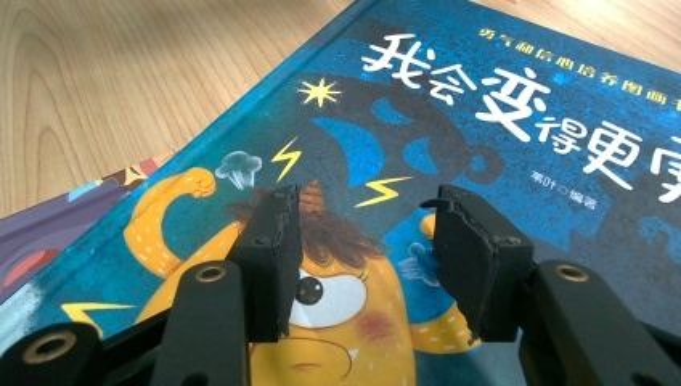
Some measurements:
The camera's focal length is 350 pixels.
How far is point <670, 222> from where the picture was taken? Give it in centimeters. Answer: Estimated at 11.4 cm.
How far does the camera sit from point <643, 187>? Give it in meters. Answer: Close to 0.121 m.
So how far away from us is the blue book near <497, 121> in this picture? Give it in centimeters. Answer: 13.7 cm or so.
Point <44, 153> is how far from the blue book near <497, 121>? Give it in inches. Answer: Roughly 8.2 in in a straight line.
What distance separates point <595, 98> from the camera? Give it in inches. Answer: Maybe 5.6 in.
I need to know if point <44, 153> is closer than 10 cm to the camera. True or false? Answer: false
